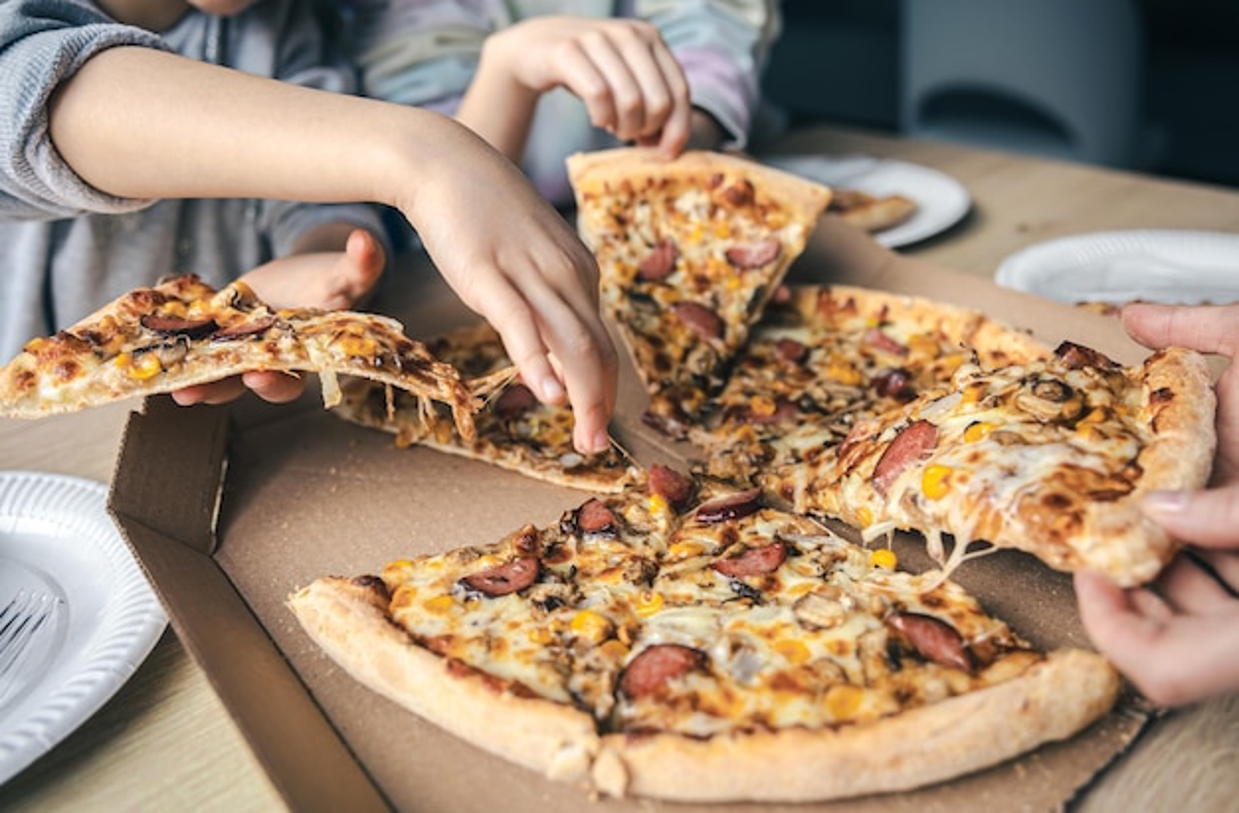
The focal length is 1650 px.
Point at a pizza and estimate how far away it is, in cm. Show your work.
Location: (1028, 457)
Endpoints: (766, 485), (1214, 438)
Size in pixels = √((1214 − 766)² + (485 − 438)²) = 450 px
Real size ≈ 12.5 cm
Distance = focal length × real size ÷ size in pixels = 1650 × 12.5 ÷ 450 = 45.8 cm
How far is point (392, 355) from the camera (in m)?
0.51
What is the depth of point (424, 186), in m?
0.48
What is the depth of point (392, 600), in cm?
46.3
